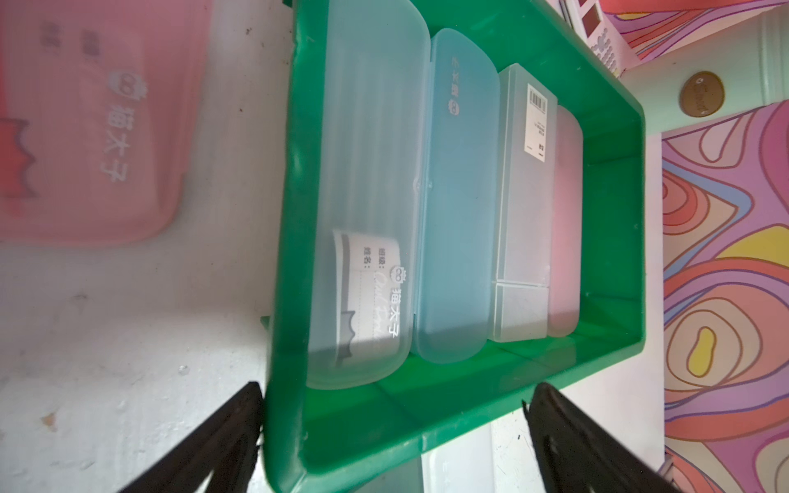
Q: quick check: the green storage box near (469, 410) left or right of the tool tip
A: Right, I think.
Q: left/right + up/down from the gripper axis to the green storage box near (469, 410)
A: It's 3.7 cm to the right and 4.5 cm down.
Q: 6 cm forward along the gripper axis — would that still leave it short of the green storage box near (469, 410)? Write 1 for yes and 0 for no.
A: 0
